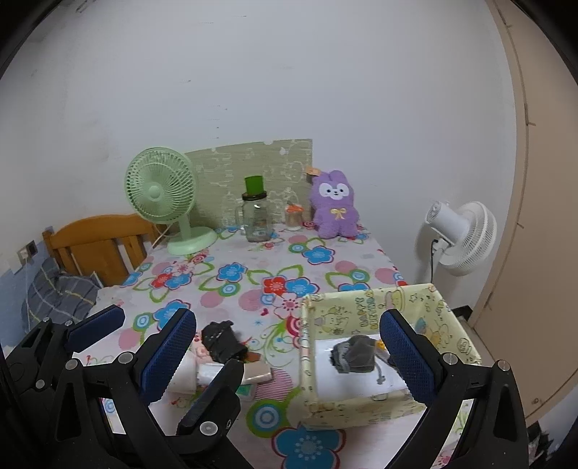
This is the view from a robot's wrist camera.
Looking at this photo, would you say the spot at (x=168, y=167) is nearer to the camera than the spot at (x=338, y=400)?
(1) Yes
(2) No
(2)
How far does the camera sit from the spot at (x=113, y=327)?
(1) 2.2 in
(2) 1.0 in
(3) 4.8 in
(3)
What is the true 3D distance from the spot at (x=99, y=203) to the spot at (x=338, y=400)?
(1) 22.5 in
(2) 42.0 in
(2)
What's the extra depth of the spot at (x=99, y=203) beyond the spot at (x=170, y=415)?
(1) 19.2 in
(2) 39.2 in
(1)
